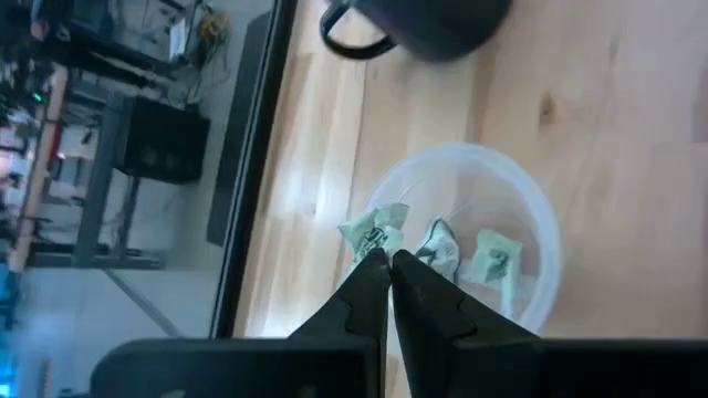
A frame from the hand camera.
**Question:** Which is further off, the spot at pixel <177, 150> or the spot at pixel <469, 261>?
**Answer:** the spot at pixel <177, 150>

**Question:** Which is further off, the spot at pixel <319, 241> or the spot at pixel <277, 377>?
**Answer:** the spot at pixel <319, 241>

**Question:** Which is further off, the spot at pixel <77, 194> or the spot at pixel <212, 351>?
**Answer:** the spot at pixel <77, 194>

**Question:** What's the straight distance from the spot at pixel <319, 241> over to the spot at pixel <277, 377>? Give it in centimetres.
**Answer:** I'd say 27.3 cm.

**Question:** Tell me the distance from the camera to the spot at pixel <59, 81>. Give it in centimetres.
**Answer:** Depth: 207.7 cm.

